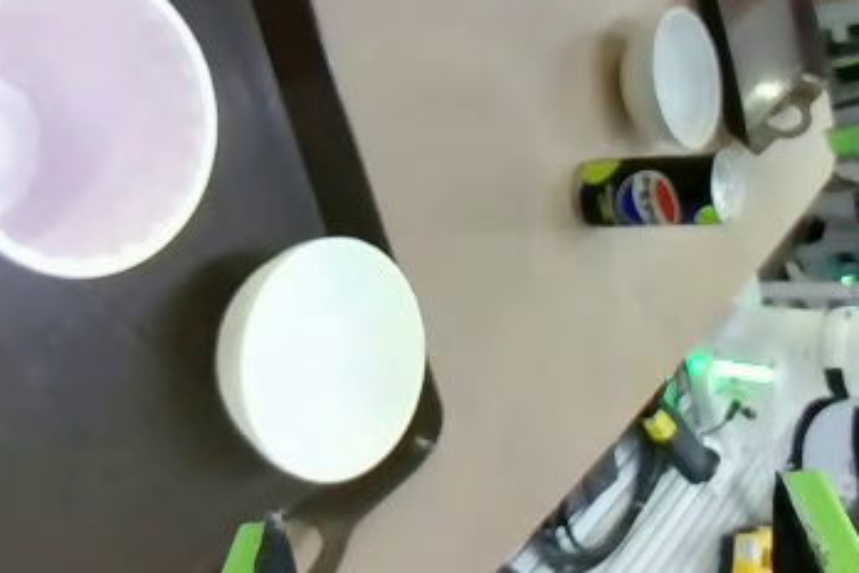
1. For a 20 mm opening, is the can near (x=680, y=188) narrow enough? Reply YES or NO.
NO
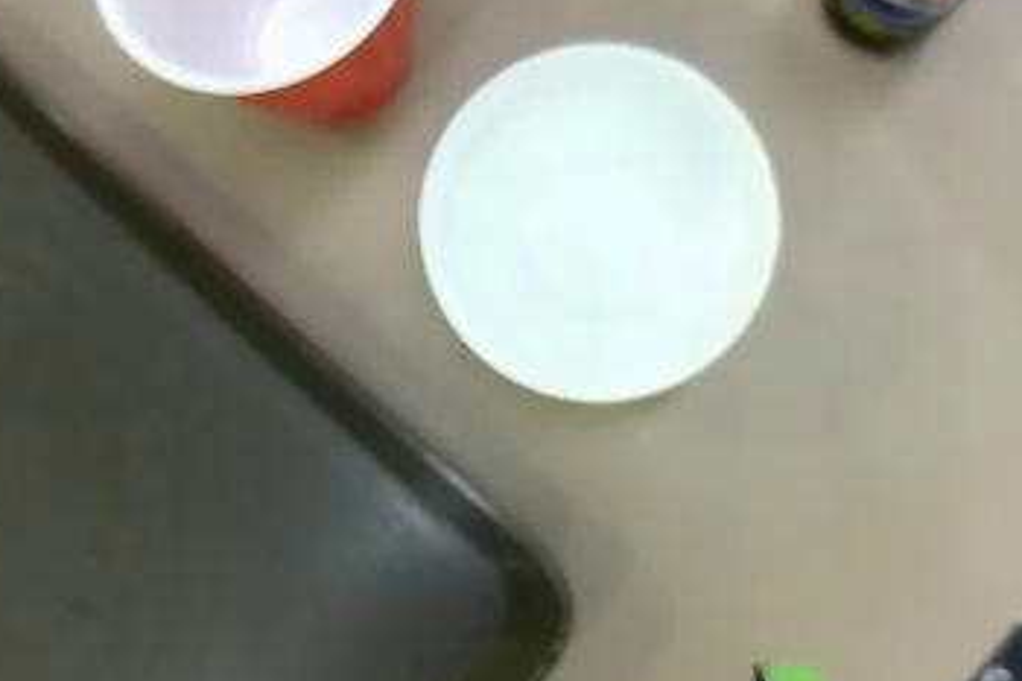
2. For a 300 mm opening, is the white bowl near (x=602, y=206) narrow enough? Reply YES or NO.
YES
